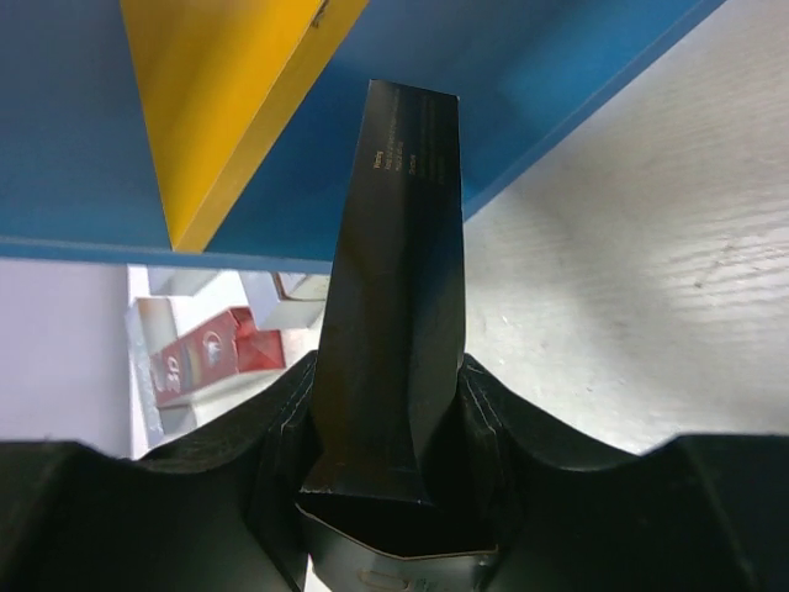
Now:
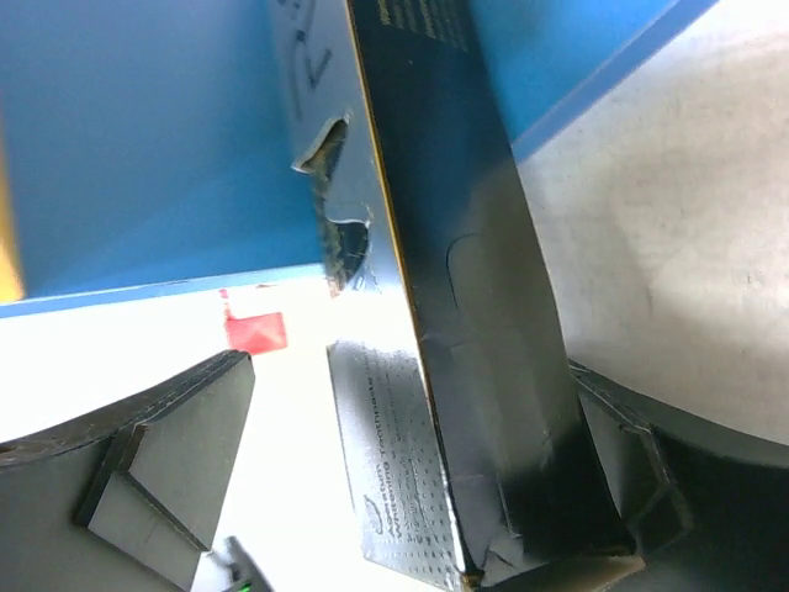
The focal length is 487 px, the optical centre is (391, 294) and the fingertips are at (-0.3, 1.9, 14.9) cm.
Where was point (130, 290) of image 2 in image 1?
[256, 259]
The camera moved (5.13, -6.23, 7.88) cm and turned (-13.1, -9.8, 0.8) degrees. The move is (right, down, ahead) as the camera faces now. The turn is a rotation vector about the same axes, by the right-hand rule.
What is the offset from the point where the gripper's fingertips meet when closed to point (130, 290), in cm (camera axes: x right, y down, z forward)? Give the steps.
Match in image 1: (256, 259)
Lens distortion: small
With the camera's turn undone = (256, 259) rotated by (13.1, 9.8, -0.8) degrees = (338, 147)
Shift in x = 338 - 130 = 208 px
Pixels from centre = 338 - 391 = -53 px
Depth = (focal length × move right - pixels from centre × move ahead) / shift = (487 × 5.13 - (-53) × 7.88) / 208 = (2498.31 - (-417.64)) / 208 = 2915.95 / 208 = 14.0 cm
Right of the camera = (x - centre x) × depth / focal length = (130 - 391) × 14.0 / 487 = -7.5 cm
Down from the camera = (y - centre y) × depth / focal length = (290 - 294) × 14.0 / 487 = -0.1 cm
Offset = (right, down, depth) - fingertips = (-7.5, -0.1, 14.0) - (-0.3, 1.9, 14.9) = (-7.2, -2.0, -0.9) cm
Between the fingers? no
